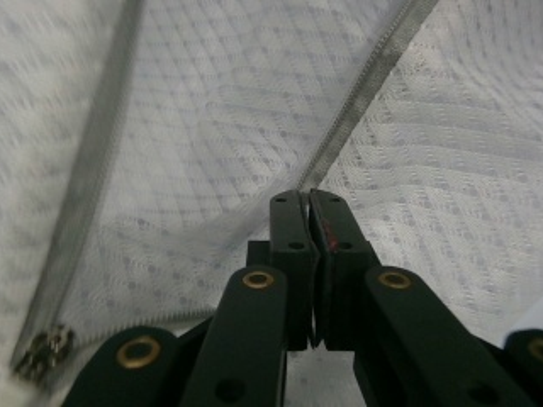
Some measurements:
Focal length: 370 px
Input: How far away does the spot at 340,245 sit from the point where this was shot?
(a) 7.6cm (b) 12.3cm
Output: (a) 7.6cm
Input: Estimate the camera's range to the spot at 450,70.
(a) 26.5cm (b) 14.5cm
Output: (b) 14.5cm
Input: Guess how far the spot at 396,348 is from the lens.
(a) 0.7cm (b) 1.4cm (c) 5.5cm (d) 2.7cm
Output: (c) 5.5cm
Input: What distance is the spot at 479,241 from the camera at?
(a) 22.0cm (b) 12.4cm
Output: (b) 12.4cm
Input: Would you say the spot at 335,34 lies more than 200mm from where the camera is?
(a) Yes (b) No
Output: (b) No
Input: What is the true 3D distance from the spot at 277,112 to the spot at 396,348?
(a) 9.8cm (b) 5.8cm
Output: (a) 9.8cm
